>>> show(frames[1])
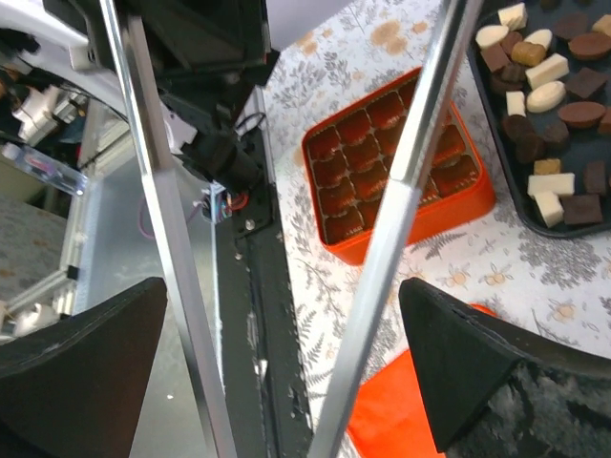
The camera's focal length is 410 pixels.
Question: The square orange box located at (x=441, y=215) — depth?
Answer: 422mm.

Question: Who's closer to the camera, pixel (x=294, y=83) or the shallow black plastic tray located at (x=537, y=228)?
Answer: The shallow black plastic tray located at (x=537, y=228).

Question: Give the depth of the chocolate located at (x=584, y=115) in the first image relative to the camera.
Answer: 405mm.

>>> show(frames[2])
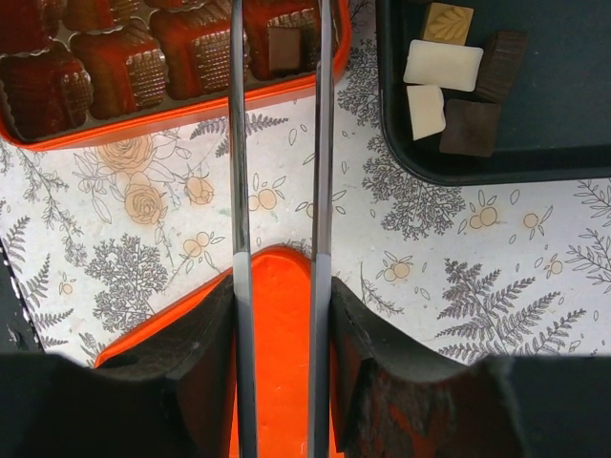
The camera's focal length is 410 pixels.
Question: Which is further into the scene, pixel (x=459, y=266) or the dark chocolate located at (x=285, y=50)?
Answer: Pixel (x=459, y=266).

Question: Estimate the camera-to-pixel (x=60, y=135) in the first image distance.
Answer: 1375mm.

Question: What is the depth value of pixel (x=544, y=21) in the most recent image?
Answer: 221mm.

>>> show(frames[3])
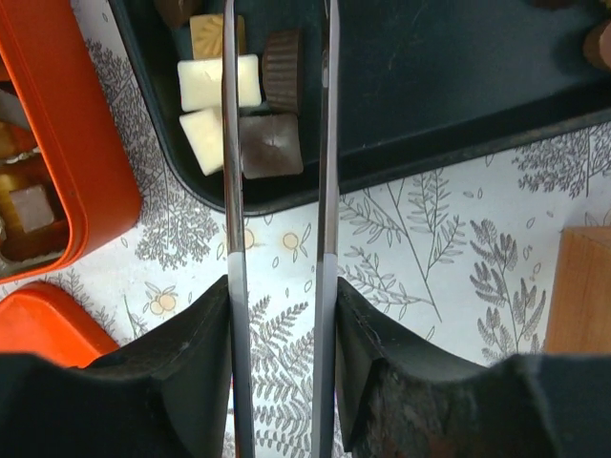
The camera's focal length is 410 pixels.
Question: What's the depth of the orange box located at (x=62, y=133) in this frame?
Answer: 161mm.

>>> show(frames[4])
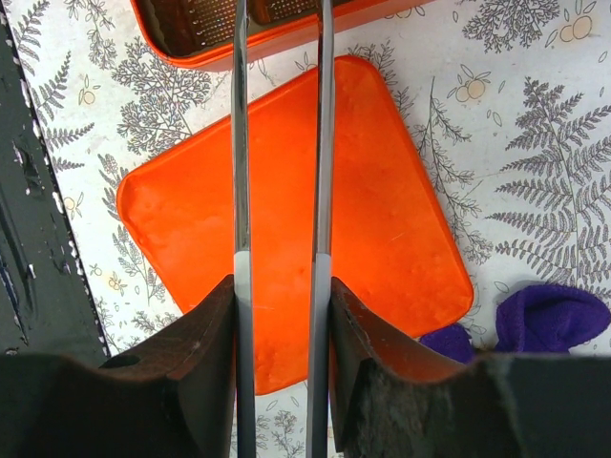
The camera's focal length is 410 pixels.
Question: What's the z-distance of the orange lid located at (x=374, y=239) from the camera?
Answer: 264mm.

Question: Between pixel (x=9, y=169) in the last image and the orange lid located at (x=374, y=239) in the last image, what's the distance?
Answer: 246mm.

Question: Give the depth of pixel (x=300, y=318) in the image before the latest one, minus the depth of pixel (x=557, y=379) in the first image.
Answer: 163mm.

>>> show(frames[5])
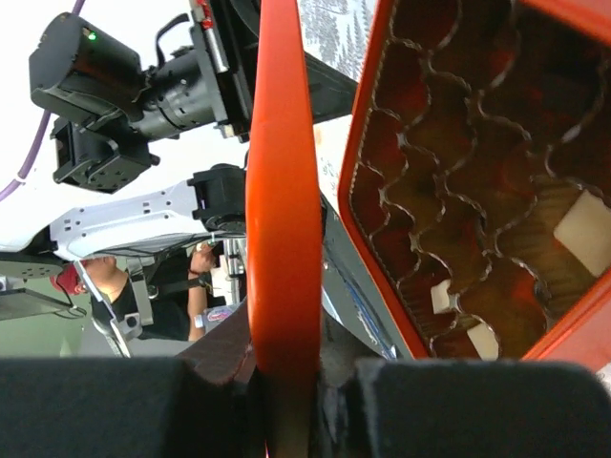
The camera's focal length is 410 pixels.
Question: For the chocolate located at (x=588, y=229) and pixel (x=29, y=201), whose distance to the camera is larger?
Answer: Pixel (x=29, y=201).

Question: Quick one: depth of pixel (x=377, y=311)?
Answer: 417mm.

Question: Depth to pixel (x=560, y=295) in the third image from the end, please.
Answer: 211mm.

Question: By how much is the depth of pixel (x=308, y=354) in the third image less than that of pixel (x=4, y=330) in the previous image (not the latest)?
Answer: 69mm.

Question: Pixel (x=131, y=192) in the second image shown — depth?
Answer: 264mm.

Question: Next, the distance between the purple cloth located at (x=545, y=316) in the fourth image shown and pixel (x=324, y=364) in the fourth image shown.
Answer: 211mm.

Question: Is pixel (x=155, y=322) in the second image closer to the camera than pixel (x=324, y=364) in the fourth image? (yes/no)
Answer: No.

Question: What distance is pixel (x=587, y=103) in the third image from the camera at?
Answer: 179mm.

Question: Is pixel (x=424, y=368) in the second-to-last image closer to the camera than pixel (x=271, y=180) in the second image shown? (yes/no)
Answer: Yes.

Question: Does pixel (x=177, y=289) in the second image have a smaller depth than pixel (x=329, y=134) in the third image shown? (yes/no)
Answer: No.

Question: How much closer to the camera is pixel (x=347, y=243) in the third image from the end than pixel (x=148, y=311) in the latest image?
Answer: 753mm.

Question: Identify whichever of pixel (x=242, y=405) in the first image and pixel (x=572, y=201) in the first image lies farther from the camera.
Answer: Pixel (x=242, y=405) in the first image.

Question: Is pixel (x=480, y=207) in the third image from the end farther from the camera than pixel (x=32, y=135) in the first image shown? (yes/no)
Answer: No.

